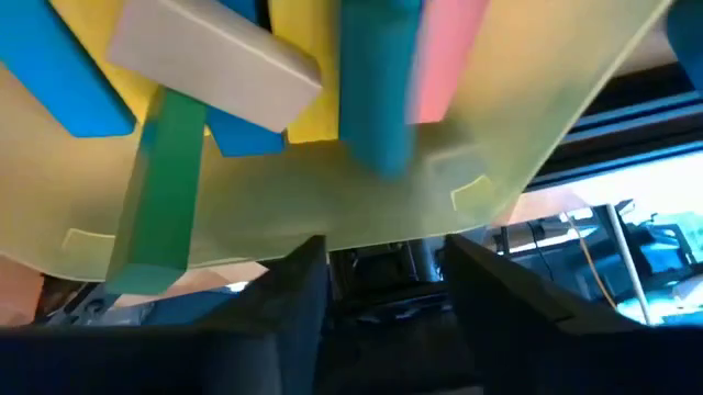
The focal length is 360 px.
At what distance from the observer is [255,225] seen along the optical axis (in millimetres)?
172

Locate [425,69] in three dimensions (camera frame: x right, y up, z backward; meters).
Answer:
(0.030, 0.050, -0.138)

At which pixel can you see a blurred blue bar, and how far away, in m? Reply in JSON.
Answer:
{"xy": [378, 81], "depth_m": 0.123}

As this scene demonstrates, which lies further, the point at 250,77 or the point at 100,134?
the point at 100,134

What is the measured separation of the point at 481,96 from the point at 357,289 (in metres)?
0.103

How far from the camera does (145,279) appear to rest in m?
0.096

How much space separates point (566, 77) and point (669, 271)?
1.663 metres

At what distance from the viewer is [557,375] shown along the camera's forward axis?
0.058 m

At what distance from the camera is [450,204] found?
17.3cm

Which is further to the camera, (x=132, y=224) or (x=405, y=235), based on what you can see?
(x=405, y=235)

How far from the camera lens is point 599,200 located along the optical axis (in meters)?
0.305

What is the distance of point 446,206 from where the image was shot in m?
0.173

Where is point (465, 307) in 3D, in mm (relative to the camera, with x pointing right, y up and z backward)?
(30, -29, -93)

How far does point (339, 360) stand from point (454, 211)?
8.6cm

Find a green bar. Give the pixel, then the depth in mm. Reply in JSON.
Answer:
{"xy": [165, 188], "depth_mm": 105}

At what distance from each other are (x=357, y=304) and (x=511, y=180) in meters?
0.090

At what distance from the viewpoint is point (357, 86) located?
13.0 centimetres

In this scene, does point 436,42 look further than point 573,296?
Yes

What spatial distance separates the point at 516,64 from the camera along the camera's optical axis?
11.7 cm
